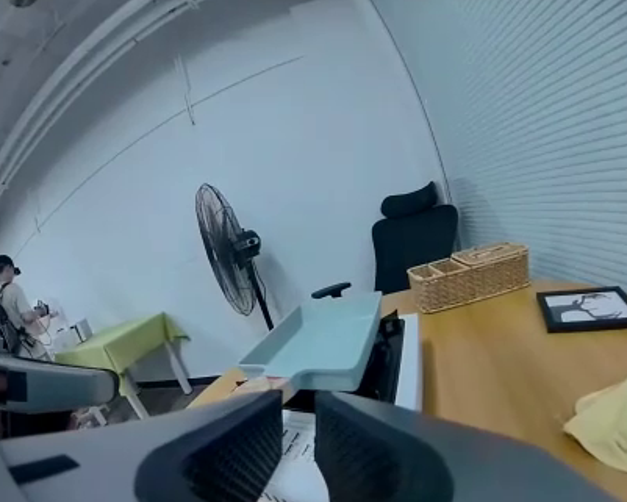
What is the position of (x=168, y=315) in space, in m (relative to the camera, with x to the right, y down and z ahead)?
(-1.124, 0.485, 1.602)

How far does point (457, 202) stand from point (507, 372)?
975 millimetres

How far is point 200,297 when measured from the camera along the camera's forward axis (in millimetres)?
1560

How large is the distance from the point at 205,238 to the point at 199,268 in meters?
0.304

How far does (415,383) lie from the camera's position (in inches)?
8.98

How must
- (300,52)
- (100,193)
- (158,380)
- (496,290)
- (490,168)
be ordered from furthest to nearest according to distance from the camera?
1. (158,380)
2. (100,193)
3. (300,52)
4. (490,168)
5. (496,290)

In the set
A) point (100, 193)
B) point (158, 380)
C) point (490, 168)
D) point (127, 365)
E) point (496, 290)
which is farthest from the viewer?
point (158, 380)

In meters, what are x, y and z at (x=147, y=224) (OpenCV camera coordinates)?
(-1.212, -0.212, 1.515)

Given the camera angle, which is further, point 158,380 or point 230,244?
point 158,380

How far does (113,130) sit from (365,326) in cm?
229.0

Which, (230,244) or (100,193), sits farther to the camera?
(100,193)

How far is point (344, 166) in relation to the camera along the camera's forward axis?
1355mm

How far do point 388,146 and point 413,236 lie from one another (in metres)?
0.554

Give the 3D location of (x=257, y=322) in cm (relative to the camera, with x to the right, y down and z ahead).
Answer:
(-38.9, 49.6, 155.6)

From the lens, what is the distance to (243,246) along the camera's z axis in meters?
1.207

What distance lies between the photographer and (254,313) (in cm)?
154.8

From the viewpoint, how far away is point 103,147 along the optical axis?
1470 millimetres

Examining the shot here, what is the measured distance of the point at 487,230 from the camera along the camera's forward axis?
2.823ft

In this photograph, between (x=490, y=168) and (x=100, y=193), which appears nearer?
(x=490, y=168)

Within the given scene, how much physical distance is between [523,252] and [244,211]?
1.383m

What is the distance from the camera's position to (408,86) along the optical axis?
107.3 centimetres

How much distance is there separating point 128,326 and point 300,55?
7.214 feet

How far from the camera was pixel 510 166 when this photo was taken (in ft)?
2.027
